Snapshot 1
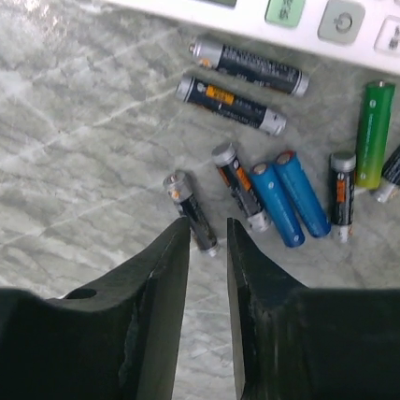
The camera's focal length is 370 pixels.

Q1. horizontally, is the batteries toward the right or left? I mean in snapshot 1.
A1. right

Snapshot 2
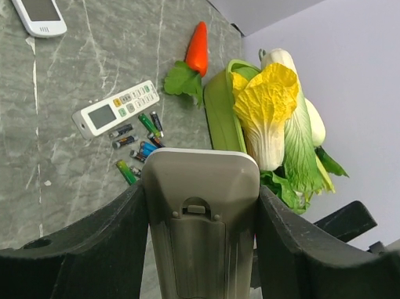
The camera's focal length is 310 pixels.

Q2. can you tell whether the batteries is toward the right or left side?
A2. left

